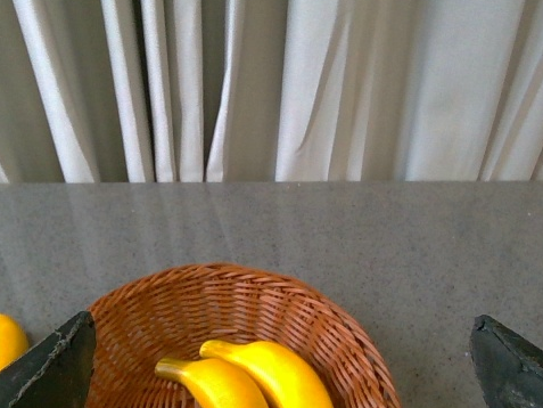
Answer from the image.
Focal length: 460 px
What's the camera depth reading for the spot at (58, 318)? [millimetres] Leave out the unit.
420
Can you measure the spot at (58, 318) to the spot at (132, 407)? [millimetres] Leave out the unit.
144
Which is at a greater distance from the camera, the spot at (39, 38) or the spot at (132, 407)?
spot at (39, 38)
